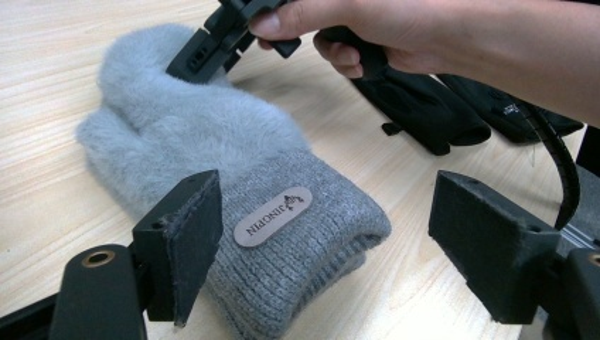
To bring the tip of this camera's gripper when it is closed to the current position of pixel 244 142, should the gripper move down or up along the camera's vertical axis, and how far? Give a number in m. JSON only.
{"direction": "up", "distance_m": 0.023}

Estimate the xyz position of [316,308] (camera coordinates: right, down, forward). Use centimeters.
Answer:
(0.9, 7.9, 17.4)

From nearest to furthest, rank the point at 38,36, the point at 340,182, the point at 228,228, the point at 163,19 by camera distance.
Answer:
the point at 228,228 → the point at 340,182 → the point at 38,36 → the point at 163,19

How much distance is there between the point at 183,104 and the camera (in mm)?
186

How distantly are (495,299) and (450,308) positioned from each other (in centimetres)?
13.6

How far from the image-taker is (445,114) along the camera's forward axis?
0.30m

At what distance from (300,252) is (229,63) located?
0.18m

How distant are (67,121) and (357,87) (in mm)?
256

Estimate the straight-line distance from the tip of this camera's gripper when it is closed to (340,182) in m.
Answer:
0.04

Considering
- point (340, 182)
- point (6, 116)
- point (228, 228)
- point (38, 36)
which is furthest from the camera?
point (38, 36)

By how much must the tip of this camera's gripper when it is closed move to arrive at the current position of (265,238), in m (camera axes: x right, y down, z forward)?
(-0.024, 0.020, 0.010)

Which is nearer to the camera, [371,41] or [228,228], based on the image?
[228,228]

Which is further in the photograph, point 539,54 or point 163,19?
point 163,19

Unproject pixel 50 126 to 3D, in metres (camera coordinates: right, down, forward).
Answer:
(-0.177, -0.031, 0.216)

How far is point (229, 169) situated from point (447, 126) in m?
0.21

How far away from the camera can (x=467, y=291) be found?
199 mm

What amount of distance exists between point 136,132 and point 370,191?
0.547 feet

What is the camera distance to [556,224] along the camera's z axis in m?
0.25

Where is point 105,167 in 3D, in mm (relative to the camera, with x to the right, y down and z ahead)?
(-116, -1, 181)

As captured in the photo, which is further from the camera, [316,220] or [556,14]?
[556,14]

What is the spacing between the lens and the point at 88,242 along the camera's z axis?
0.17m

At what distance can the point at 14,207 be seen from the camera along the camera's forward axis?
6.93 inches

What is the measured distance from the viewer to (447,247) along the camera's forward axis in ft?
0.30

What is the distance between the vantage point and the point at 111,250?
65 mm

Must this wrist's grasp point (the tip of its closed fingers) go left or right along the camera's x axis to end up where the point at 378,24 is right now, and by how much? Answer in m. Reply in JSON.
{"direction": "right", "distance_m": 0.040}

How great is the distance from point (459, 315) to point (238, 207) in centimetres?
15.3

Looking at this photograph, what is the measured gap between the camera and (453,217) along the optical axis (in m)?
0.09
